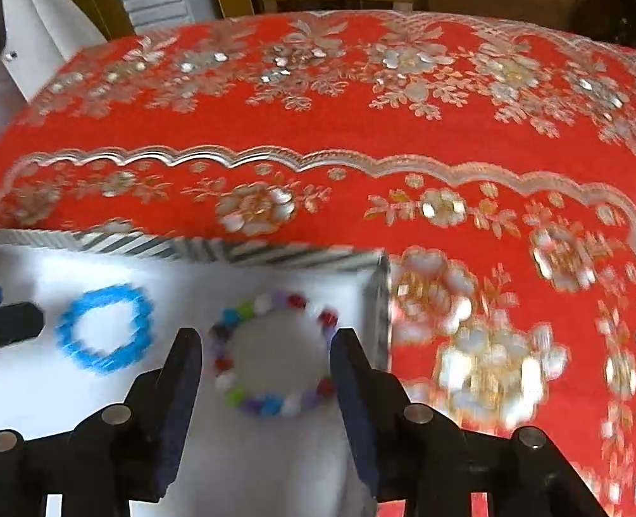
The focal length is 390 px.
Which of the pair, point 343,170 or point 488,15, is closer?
point 343,170

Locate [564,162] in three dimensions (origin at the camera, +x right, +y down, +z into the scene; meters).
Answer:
(0.189, -0.068, 0.246)

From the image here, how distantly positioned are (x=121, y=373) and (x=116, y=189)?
0.149 m

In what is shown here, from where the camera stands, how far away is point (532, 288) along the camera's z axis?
20.0 centimetres

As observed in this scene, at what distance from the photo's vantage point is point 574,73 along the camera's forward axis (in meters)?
0.307

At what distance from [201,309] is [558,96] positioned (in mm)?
346

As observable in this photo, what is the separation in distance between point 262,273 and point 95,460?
149mm

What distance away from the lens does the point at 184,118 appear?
30.5cm

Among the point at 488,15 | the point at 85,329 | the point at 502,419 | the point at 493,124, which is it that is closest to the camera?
the point at 502,419

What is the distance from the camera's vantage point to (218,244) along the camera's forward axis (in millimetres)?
188

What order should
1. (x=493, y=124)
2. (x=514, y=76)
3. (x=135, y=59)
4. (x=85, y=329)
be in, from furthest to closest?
(x=135, y=59) → (x=514, y=76) → (x=493, y=124) → (x=85, y=329)

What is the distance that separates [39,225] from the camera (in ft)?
0.846

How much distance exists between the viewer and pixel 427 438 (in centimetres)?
7.0

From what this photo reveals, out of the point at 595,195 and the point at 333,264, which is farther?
the point at 595,195

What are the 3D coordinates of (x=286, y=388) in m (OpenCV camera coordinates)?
(-0.014, 0.063, 0.180)

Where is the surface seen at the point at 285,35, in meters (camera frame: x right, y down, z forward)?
(-0.028, -0.237, 0.368)

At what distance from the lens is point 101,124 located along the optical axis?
0.319 m

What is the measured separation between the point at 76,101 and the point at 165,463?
0.432m

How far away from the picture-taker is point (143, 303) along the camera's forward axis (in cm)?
20.7

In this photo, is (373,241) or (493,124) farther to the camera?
(493,124)

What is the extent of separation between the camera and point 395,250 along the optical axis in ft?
0.724

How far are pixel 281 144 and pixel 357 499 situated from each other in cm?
23.1

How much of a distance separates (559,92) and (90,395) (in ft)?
1.429
